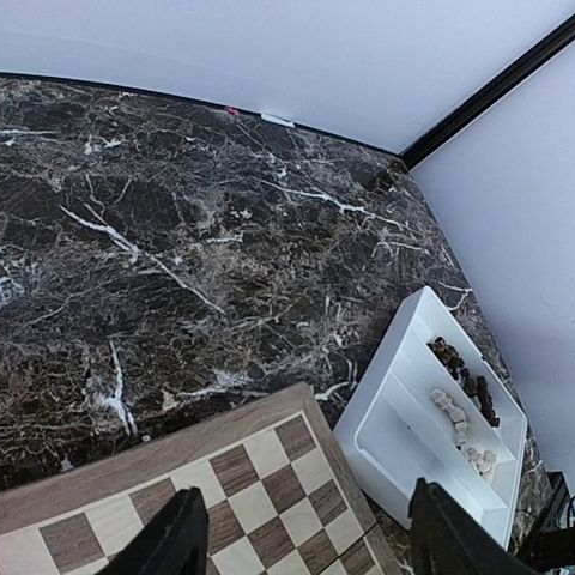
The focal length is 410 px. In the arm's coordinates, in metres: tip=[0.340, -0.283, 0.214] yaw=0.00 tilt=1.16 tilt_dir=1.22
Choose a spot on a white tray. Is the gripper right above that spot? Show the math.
White tray: at (394, 434)
Spot straight below the gripper: (128, 517)
Offset right in the image ≈ 0.263 m
Offset up in the image ≈ 0.102 m
Image right, in the arm's axes = (cos(yaw), sin(yaw)) = (cos(0.00), sin(0.00)) = (1.000, 0.000)
Image up, in the arm's axes = (-sin(yaw), cos(yaw)) = (0.000, 1.000)
Move = offset right × image right + offset up × image up = 0.263 × (1.000, 0.000) + 0.102 × (0.000, 1.000) = (0.263, 0.102) m
Goal = tip + move = (0.340, -0.283) + (0.263, 0.102) = (0.603, -0.181) m
Distance to move = √(0.263² + 0.102²) = 0.282 m
Lined up (within 0.02 m)? 0.282 ≥ 0.02, so no
